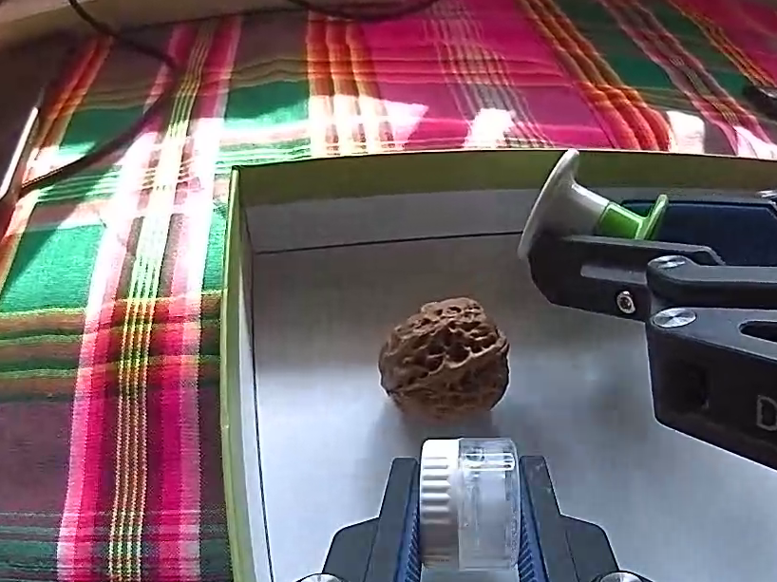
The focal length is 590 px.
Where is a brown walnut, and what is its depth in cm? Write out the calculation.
Position in the image: (445, 353)
Opposite edges: (379, 356), (507, 356)
Size in pixels = 507 − 379 = 128 px
Real size ≈ 3.0 cm
Depth = focal length × real size / size in pixels = 590 × 3.0 / 128 = 13.8 cm
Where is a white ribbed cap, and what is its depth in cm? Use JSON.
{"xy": [439, 504], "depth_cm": 10.4}
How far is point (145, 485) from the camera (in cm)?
12.7
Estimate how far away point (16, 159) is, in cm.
16.7
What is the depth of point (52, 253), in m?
0.16
